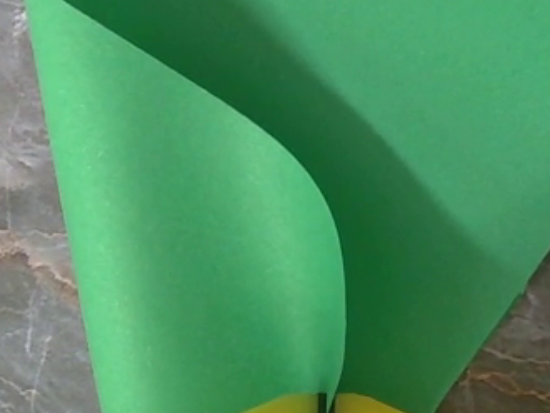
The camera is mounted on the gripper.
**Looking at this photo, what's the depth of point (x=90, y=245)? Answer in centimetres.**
10.6

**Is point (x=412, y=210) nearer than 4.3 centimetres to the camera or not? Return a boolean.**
False

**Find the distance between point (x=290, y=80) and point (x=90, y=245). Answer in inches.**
1.6

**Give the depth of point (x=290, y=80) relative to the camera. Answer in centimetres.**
9.8

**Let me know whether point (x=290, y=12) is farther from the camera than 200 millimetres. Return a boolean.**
False

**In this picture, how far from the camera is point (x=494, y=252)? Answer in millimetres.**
88

